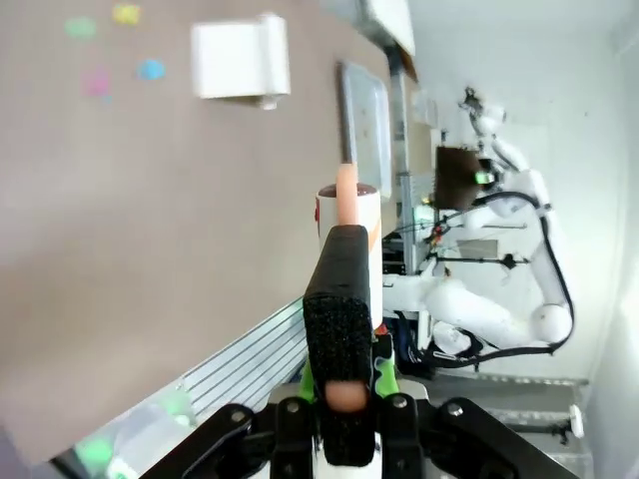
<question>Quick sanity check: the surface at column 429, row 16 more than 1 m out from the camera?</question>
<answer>yes</answer>
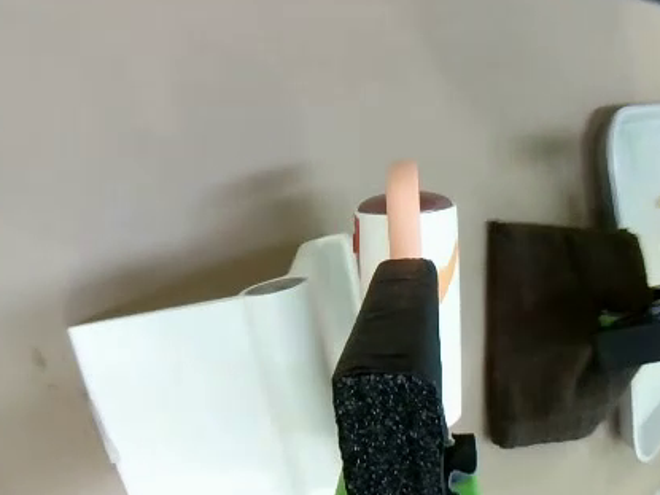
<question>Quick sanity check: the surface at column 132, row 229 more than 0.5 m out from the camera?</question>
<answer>no</answer>
